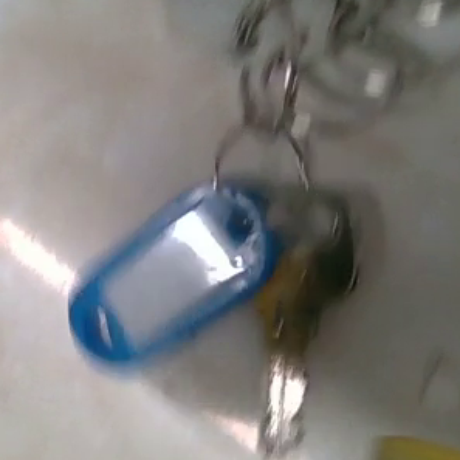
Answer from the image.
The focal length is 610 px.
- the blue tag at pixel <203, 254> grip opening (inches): 0.9
